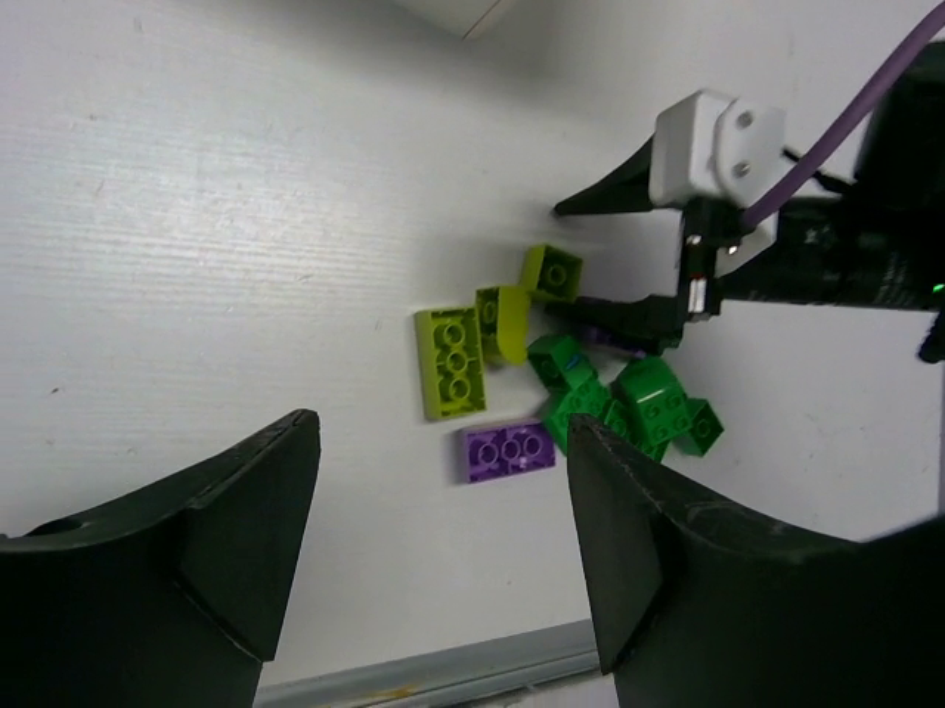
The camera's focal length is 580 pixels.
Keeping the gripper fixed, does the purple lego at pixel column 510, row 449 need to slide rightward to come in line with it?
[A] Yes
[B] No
B
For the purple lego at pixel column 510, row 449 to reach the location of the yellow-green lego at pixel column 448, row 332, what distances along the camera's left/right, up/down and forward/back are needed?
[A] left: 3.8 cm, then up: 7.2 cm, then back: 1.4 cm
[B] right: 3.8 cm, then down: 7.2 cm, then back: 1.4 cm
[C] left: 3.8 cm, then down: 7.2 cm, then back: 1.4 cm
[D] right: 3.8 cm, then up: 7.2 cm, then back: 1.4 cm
A
